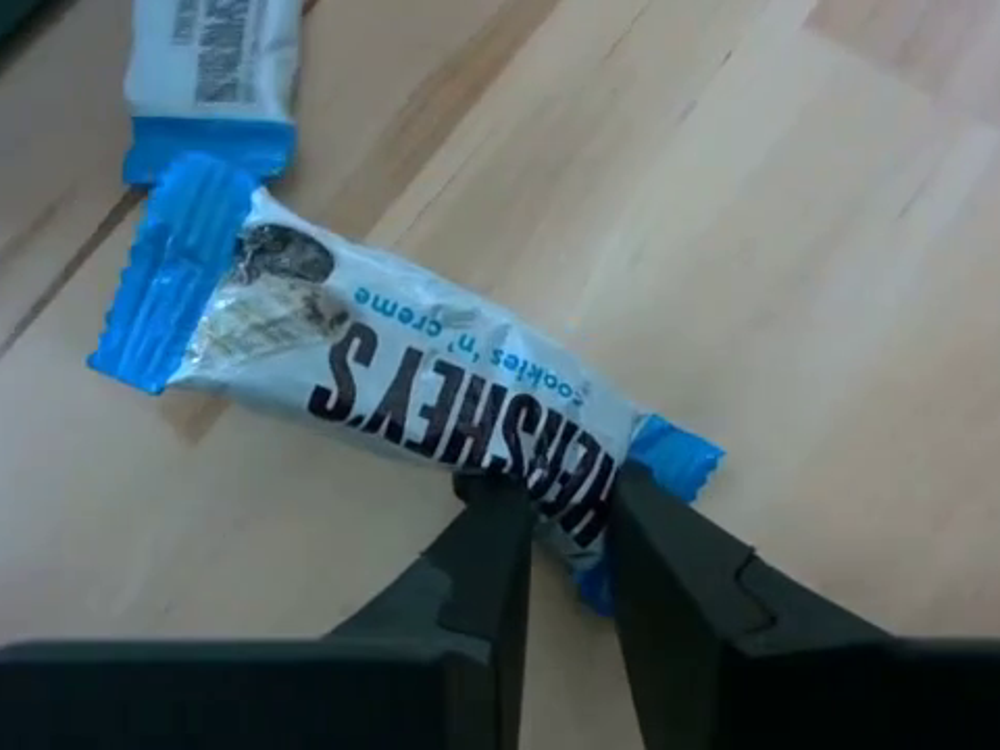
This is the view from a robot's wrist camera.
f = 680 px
the blue crimp at (180, 259) width estimate:
1 cm
depth of the blue crimp at (180, 259):
9 cm
length estimate for the blue crimp at (180, 259):
3 cm
